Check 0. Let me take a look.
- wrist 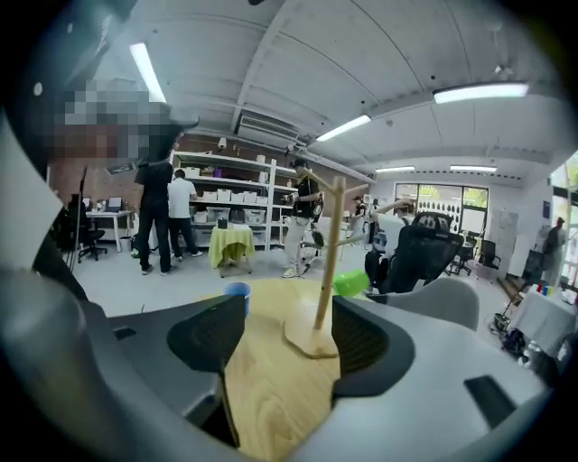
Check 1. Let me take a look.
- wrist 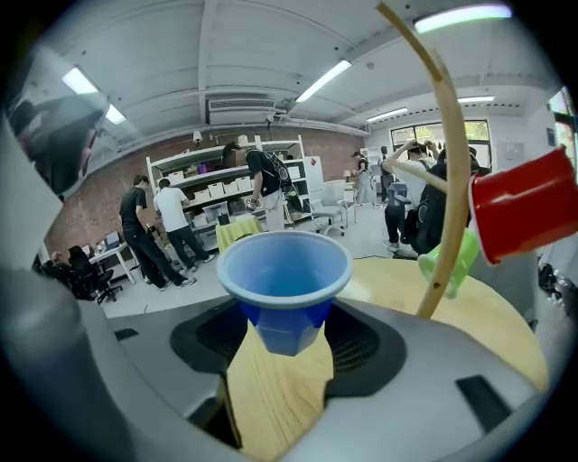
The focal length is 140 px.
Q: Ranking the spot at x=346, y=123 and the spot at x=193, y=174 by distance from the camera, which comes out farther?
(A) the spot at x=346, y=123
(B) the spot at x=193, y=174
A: (A) the spot at x=346, y=123
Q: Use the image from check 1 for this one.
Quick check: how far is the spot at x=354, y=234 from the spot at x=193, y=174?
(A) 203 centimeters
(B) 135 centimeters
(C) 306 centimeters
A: (C) 306 centimeters
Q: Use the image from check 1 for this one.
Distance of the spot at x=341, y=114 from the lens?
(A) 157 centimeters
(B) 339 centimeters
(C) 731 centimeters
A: (B) 339 centimeters
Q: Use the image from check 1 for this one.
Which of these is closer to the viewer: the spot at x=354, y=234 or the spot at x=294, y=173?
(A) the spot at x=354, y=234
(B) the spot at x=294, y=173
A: (A) the spot at x=354, y=234
